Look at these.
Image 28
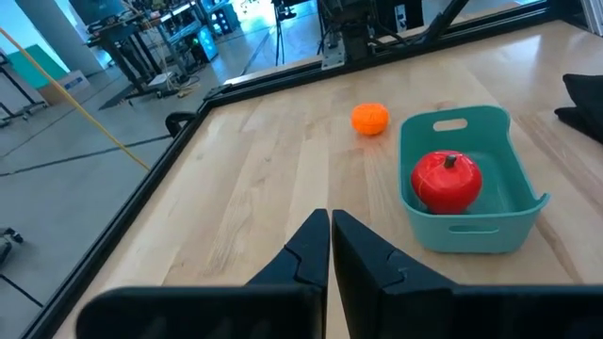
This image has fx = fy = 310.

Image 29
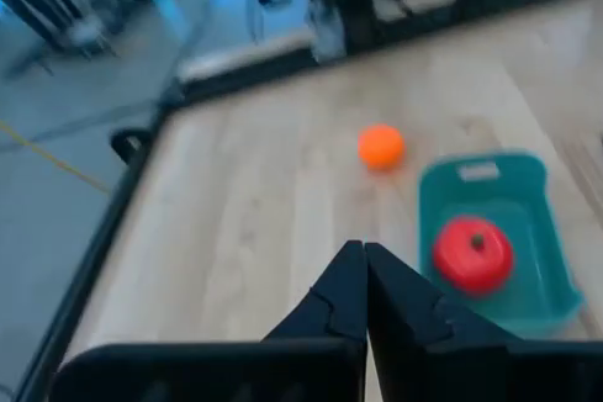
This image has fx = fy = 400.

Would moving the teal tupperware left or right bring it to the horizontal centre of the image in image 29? left
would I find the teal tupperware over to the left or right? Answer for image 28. right
